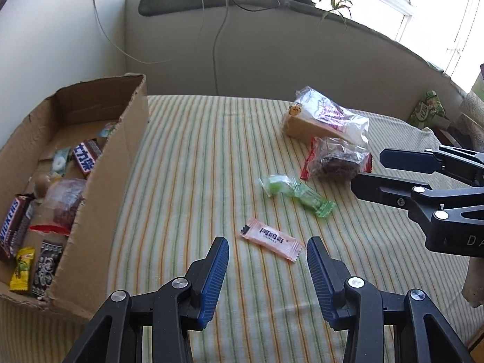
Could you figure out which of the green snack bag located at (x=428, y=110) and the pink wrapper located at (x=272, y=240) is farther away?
green snack bag

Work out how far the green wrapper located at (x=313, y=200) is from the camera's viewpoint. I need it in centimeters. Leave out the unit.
20.5

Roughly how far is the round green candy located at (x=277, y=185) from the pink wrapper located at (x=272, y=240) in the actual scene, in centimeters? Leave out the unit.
5.3

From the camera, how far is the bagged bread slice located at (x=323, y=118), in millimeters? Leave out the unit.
251

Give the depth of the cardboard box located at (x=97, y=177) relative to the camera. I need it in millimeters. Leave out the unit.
106

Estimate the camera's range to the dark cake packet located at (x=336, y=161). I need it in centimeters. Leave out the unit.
22.0

